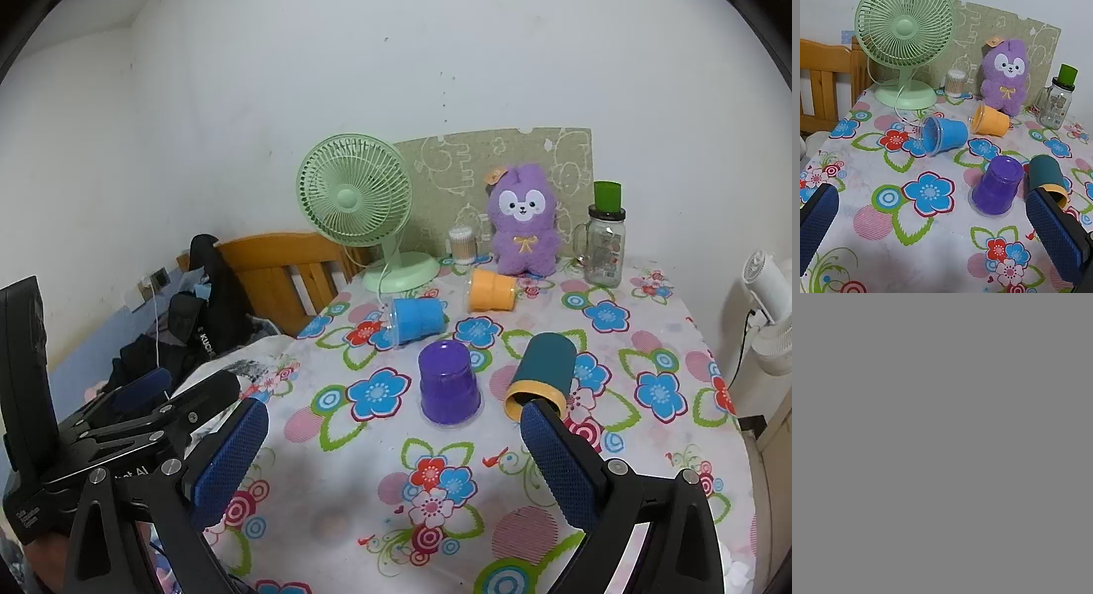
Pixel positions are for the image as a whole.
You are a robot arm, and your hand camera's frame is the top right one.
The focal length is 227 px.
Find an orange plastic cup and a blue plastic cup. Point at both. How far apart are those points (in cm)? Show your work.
Orange plastic cup: pixel (989, 120), depth ≈ 48.9 cm
Blue plastic cup: pixel (943, 135), depth ≈ 40.7 cm
Difference in the image plane ≈ 11.1 cm
Depth difference = 48.9 − 40.7 = 8.2 cm
Straight-line distance = √(difference in the image plane² + depth difference²) = √(11.1² + 8.2²) = 13.8 cm
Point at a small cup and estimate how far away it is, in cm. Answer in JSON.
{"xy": [997, 187], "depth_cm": 29.7}
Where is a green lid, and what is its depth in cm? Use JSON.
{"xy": [1068, 75], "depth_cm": 52.8}
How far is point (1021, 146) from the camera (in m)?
0.503
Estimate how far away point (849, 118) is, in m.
0.505
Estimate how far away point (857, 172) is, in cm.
36.4
